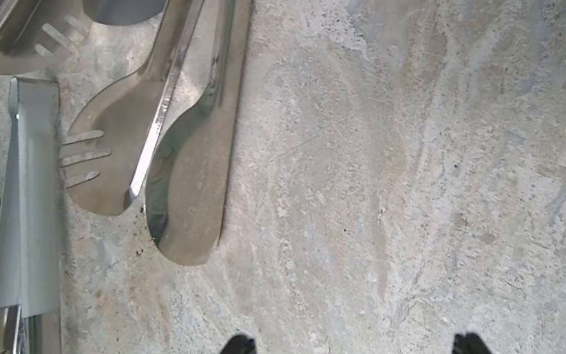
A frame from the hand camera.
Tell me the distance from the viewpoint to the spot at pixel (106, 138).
30.0 centimetres
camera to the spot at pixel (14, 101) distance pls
31.1 centimetres
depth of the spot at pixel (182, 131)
25.5 centimetres
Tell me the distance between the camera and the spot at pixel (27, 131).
31.5 centimetres
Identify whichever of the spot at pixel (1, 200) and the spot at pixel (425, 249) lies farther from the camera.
the spot at pixel (1, 200)
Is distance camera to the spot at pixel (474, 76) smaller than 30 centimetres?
yes
